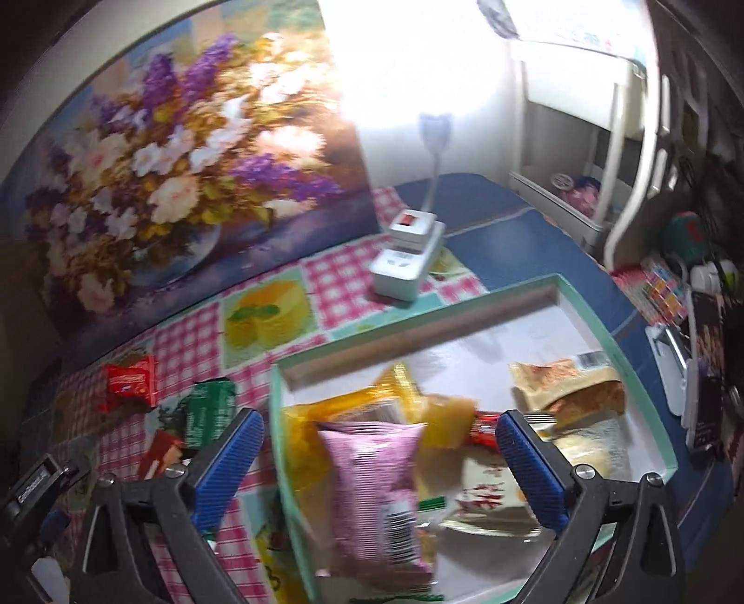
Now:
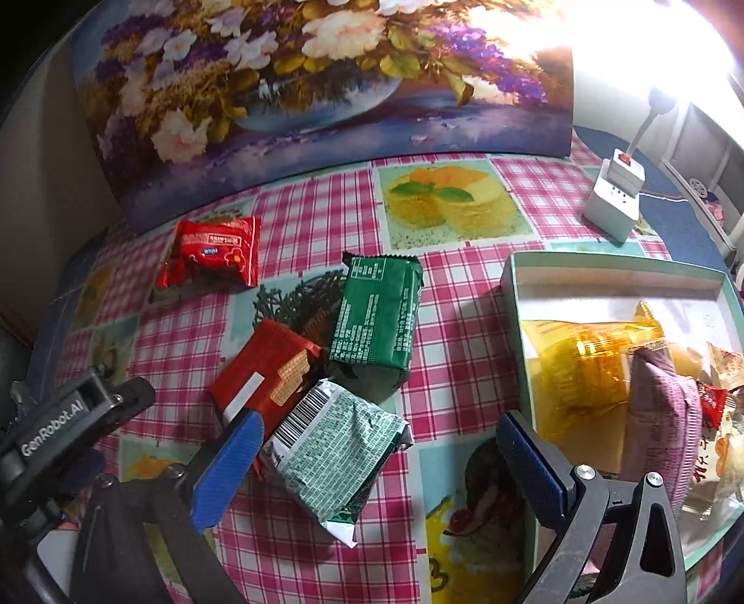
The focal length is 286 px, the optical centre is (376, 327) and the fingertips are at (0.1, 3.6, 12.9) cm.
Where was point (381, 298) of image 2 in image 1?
[207, 409]
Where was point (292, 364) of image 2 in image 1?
[168, 453]
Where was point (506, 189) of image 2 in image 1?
[306, 292]
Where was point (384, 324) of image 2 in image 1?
[209, 424]
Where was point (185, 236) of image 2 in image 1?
[111, 378]
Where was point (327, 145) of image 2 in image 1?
[189, 288]
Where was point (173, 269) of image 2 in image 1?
[109, 401]
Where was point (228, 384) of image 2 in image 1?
[143, 469]
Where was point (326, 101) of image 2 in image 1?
[177, 256]
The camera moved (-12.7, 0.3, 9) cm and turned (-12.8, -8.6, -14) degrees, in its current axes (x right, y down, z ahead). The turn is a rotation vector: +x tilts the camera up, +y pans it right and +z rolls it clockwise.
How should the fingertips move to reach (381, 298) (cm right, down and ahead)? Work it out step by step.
In image 1: (207, 409)
Lens distortion: too large to triangulate
Depth by eye ≈ 15.4 cm
Right of the camera = (x - centre x) * depth / focal length = (381 - 376) * 15.4 / 286 = 0.3 cm
Down from the camera = (y - centre y) * depth / focal length = (298 - 327) * 15.4 / 286 = -1.6 cm
From the fingertips = (right, down, depth) - fingertips = (0.3, -1.6, 15.4) - (0.1, 3.6, 12.9) = (0.2, -5.2, 2.5) cm
Would closing now pinch that exact spot? no
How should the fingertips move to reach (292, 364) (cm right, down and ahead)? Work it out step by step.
In image 1: (168, 453)
Lens distortion: too large to triangulate
Depth by eye ≈ 13.8 cm
Right of the camera ≈ -4.2 cm
Down from the camera ≈ 1.9 cm
From the fingertips = (right, down, depth) - fingertips = (-4.2, 1.9, 13.8) - (0.1, 3.6, 12.9) = (-4.3, -1.7, 0.9) cm
Would closing now pinch that exact spot? maybe
